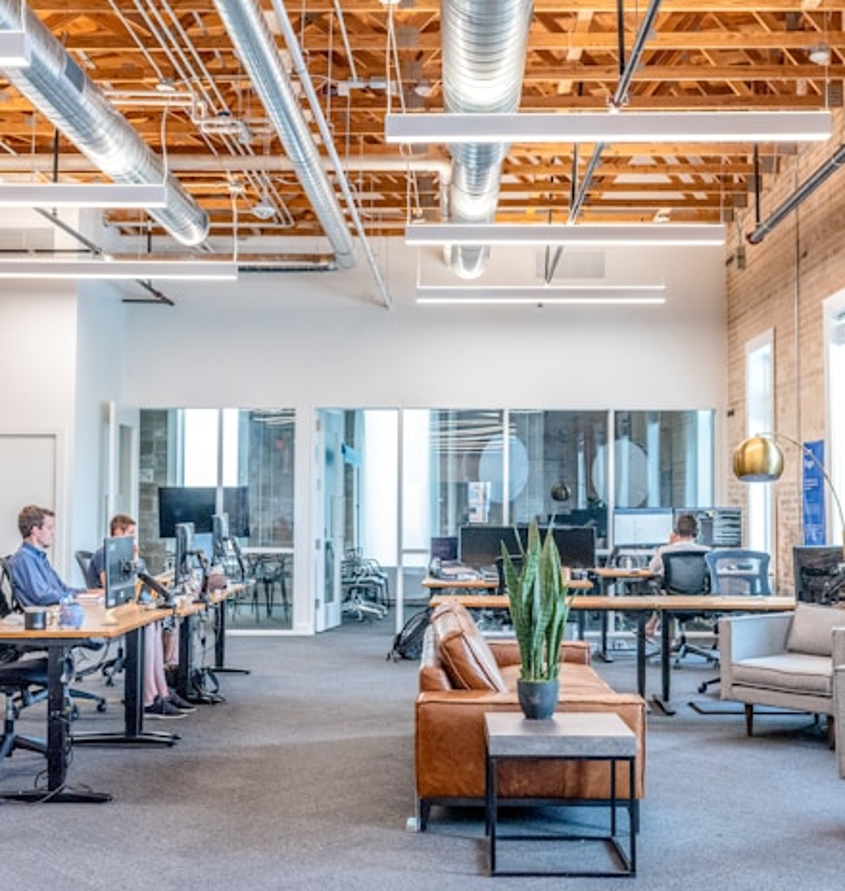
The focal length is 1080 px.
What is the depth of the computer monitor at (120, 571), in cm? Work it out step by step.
Opposite edges: (120, 536), (120, 605)
Actual span: about 37.2 cm
Span in the image = 605 - 536 = 69 px
Distance = focal length * actual span / span in the image = 1080 * 37.2 / 69 = 582.3 cm
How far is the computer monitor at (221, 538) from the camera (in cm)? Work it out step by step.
Opposite edges: (220, 514), (220, 562)
Actual span: about 35.7 cm
Span in the image = 562 - 514 = 48 px
Distance = focal length * actual span / span in the image = 1080 * 35.7 / 48 = 803.2 cm
